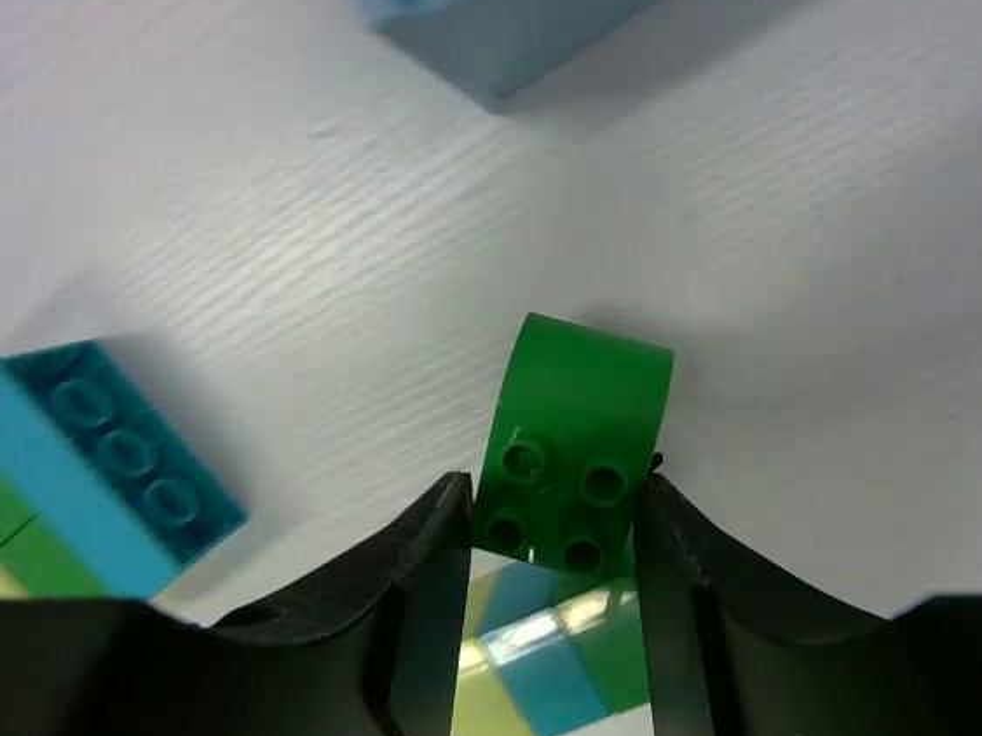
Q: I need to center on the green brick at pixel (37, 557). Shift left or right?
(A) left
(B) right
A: A
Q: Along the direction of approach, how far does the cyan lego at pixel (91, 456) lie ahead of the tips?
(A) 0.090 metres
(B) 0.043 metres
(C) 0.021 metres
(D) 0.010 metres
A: D
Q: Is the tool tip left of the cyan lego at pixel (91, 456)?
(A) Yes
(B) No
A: B
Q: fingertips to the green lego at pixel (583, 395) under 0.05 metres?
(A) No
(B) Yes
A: B
